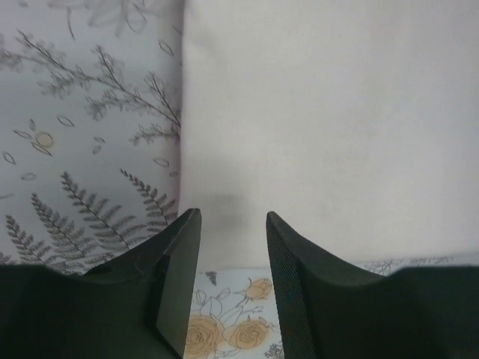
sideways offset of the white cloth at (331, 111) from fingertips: 6cm to the right
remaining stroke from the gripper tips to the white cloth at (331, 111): 5cm
